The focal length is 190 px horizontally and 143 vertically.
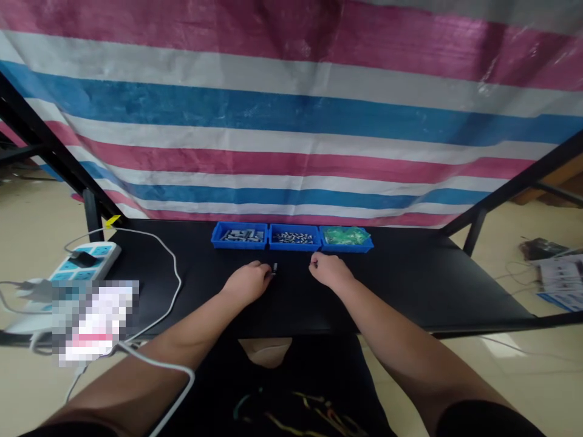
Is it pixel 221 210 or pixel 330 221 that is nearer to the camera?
pixel 221 210

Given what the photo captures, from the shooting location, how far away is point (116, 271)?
1.447 ft

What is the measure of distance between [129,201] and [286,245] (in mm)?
575

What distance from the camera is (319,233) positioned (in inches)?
22.21

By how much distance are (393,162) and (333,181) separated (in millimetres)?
148

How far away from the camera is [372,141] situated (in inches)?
16.50

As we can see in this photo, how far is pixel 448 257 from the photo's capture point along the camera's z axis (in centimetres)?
70.5

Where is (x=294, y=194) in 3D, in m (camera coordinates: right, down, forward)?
(0.008, -0.089, 0.541)

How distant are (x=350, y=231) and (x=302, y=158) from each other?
0.308 metres

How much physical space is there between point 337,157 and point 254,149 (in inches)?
7.57

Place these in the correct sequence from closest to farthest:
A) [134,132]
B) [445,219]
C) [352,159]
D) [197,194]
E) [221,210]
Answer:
[134,132] → [352,159] → [197,194] → [221,210] → [445,219]

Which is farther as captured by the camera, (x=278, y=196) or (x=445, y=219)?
(x=445, y=219)

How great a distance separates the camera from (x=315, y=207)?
1.973 ft

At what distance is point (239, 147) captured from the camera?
15.42 inches

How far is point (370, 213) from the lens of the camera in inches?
25.27

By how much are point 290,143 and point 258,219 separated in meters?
0.323

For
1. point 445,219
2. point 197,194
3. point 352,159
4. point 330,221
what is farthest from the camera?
point 445,219

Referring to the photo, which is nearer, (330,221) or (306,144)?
(306,144)

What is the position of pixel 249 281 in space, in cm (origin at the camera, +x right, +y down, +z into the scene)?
(-8.4, 16.7, 37.7)

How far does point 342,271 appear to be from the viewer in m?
0.433

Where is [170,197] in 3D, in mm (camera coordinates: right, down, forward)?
(-339, -77, 514)

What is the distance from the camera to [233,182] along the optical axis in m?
0.477

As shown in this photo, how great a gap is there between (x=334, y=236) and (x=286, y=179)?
0.828 feet
